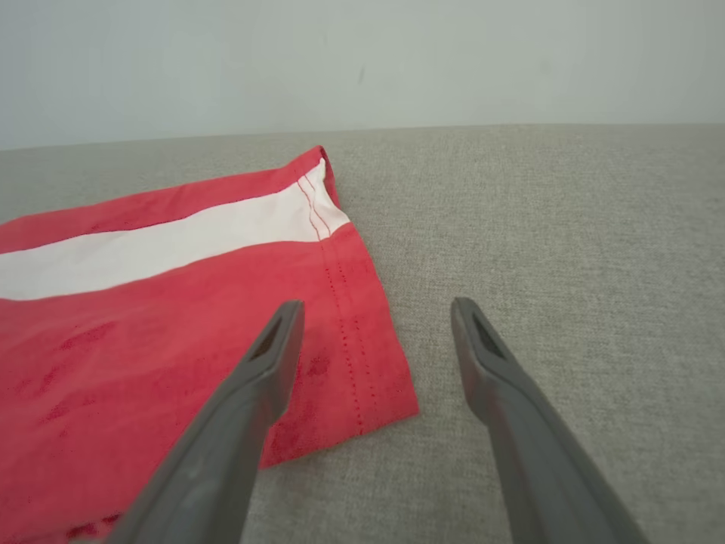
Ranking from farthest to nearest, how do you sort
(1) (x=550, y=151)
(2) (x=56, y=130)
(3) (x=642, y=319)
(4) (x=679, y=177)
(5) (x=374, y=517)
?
(2) (x=56, y=130) → (1) (x=550, y=151) → (4) (x=679, y=177) → (3) (x=642, y=319) → (5) (x=374, y=517)

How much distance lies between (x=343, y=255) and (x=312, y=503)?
9.3 cm

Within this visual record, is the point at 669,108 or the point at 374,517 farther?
the point at 669,108

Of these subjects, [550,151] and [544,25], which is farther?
[544,25]

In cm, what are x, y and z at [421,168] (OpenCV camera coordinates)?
(3.6, -6.3, 22.5)

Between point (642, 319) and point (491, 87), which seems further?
point (491, 87)

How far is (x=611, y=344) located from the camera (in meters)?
0.114

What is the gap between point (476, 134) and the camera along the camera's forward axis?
0.833 ft

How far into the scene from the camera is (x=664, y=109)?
1.131 feet

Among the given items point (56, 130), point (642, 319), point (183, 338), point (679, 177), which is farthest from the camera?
point (56, 130)

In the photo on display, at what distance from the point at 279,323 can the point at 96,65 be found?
52.4 centimetres

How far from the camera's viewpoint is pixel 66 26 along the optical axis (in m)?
0.435

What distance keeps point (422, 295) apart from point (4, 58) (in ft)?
2.063

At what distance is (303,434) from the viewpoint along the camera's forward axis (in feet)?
0.354

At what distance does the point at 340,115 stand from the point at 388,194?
0.261m

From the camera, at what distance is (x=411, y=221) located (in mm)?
185

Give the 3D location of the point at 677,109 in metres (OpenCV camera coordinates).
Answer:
(0.309, -0.160, 0.341)

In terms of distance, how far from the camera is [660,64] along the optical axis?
1.063 feet

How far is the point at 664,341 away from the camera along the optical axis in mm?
111

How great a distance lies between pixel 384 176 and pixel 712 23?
0.335m

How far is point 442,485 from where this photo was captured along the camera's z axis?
3.77 inches

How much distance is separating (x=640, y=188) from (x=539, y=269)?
81 mm

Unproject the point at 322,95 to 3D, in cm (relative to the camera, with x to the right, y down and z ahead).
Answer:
(-4.2, -19.3, 42.2)
